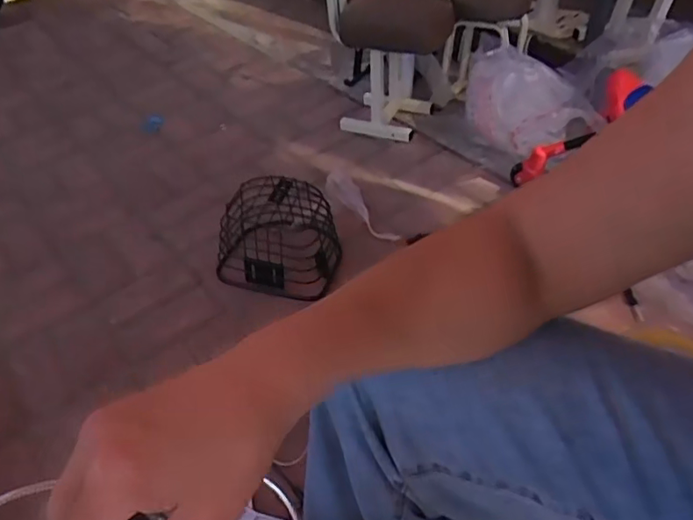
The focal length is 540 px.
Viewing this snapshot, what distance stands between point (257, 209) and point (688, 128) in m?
0.888

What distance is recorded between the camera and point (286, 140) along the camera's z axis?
1.343 metres

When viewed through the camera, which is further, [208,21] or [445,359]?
[208,21]

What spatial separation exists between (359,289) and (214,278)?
0.784 meters

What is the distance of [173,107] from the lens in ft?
4.953

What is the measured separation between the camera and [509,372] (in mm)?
359

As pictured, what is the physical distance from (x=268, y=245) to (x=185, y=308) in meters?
0.192

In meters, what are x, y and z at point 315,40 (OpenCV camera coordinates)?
(-0.112, -0.734, 1.854)

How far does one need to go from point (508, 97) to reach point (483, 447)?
96.8cm

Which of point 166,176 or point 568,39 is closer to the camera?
point 166,176

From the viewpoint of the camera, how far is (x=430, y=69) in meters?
1.536

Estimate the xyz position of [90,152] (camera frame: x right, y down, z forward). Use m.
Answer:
(-0.630, -0.264, 1.284)

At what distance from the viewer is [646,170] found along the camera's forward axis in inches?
11.02

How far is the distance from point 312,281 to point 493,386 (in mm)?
653

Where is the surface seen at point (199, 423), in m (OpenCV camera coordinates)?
(-0.063, 0.070, 0.221)

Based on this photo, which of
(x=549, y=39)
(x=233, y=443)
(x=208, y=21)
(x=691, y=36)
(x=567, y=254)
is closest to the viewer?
(x=233, y=443)

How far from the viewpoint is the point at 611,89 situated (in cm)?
105.7

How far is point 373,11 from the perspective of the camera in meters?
1.180

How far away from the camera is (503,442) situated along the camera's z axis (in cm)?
35.7

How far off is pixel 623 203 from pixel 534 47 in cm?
130.4

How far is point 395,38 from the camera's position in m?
1.198

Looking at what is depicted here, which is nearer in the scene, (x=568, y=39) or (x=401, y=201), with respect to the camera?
(x=401, y=201)

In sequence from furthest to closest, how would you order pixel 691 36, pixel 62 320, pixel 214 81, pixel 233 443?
pixel 214 81, pixel 691 36, pixel 62 320, pixel 233 443
